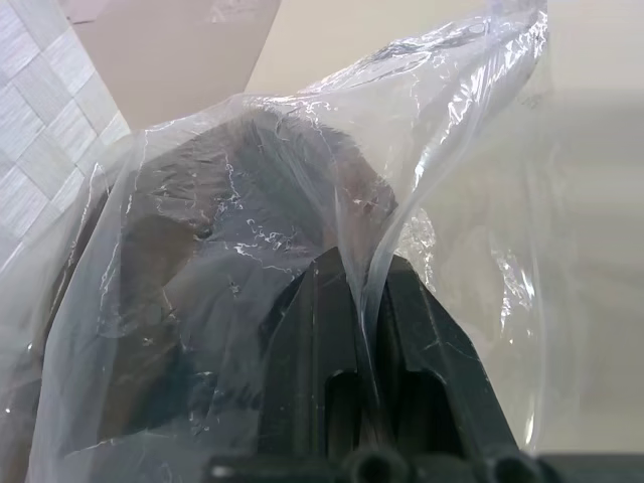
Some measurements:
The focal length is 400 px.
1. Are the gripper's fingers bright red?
No, they are black.
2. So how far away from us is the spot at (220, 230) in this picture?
131 mm
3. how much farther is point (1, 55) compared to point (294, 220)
88 mm
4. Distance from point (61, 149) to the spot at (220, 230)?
181 mm
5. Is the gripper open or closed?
The gripper is mostly closed.
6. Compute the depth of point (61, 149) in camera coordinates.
245 mm
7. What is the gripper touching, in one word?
Bag
